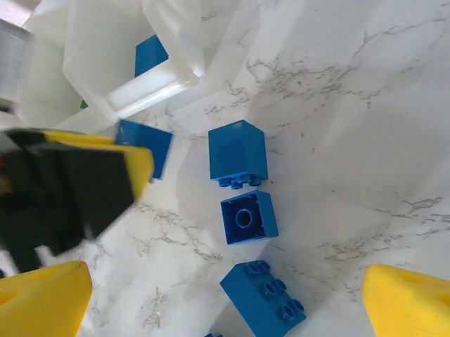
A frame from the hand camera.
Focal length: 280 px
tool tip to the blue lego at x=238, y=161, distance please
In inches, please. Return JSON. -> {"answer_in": 4.2}
